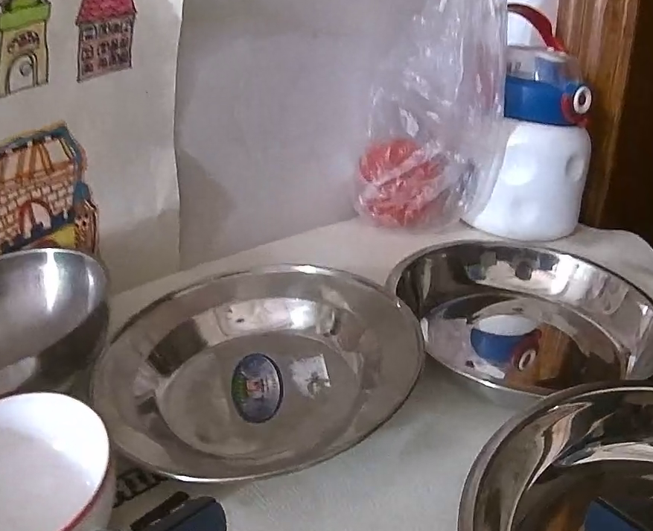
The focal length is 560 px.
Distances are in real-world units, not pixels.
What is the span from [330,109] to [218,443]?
291mm

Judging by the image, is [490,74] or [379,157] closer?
[490,74]

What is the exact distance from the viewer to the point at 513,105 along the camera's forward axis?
39.6 centimetres

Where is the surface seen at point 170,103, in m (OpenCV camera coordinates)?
(-0.103, -0.108, 0.347)

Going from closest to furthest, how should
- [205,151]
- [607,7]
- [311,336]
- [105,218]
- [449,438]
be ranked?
[449,438] < [311,336] < [105,218] < [205,151] < [607,7]

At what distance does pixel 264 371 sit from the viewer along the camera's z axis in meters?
0.253

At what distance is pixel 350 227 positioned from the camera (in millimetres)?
443

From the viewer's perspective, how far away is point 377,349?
0.252 m

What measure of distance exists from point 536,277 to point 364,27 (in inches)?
9.66

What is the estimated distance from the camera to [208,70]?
1.174 feet

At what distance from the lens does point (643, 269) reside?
13.93 inches

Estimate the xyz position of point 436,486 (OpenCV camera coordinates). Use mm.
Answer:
(36, 73, 172)

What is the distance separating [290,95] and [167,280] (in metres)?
0.158

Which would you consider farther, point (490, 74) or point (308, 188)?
point (308, 188)

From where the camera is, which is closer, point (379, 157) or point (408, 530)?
point (408, 530)

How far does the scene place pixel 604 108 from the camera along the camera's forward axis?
449mm

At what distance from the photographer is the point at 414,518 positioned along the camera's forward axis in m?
0.159

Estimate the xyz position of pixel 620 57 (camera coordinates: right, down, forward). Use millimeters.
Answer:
(249, -198, 426)

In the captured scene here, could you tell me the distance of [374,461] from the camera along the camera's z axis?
0.615 ft

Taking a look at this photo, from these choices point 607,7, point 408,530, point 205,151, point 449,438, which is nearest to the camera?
point 408,530

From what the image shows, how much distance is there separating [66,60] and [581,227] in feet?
1.323

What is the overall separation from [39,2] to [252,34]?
0.150m

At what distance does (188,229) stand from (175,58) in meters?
0.116
